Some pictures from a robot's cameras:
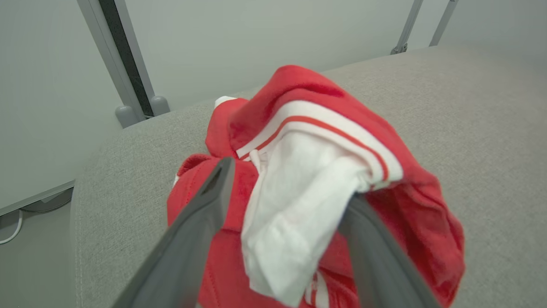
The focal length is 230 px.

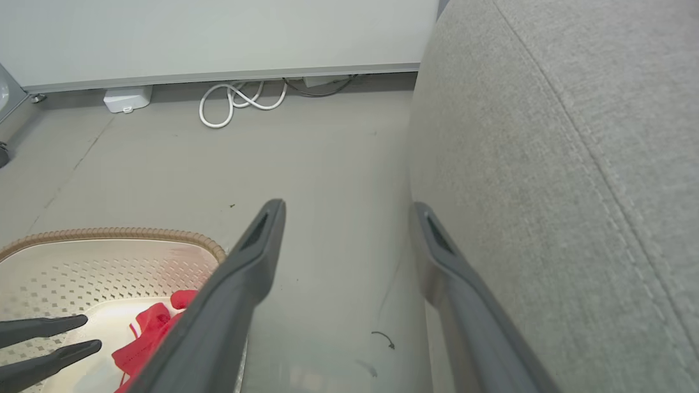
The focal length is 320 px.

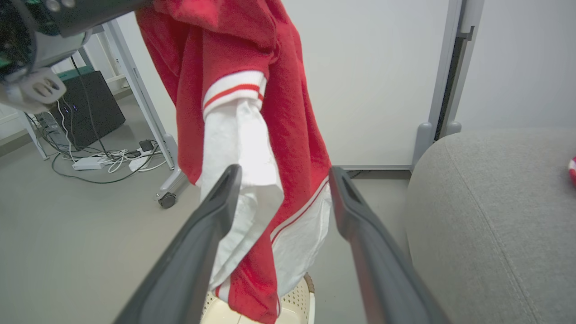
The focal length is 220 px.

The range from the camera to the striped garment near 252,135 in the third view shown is 10.8 cm.
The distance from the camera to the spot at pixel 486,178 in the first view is 24.8 cm.
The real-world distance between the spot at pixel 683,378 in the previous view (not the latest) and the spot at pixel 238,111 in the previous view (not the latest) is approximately 74.5 cm.
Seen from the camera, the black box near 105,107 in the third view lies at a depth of 178.9 cm.
